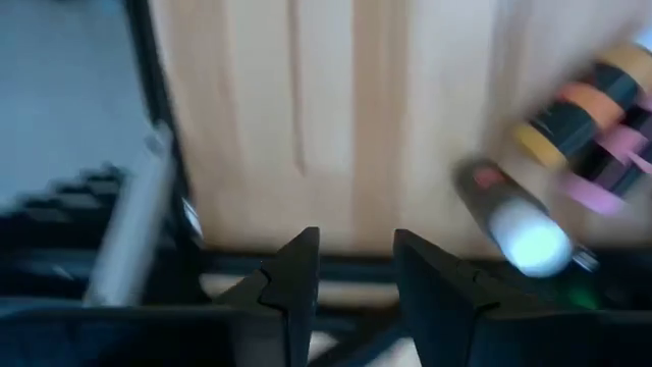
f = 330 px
Question: Need to know if the spot at <583, 87> is further from the camera than the spot at <507, 237>.
Answer: Yep

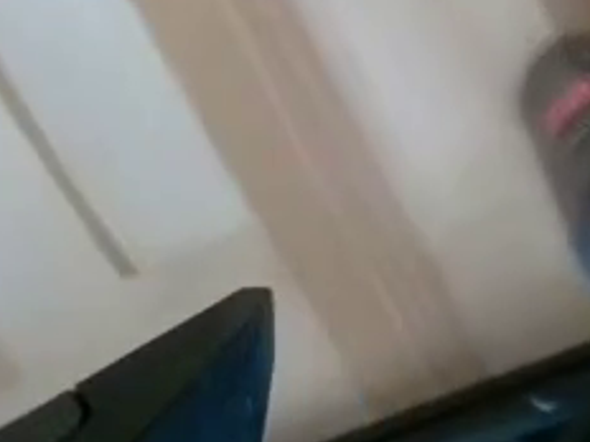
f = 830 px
Question: Need to know if the spot at <413, 128> is further from the camera than the spot at <288, 410>.
Answer: Nope

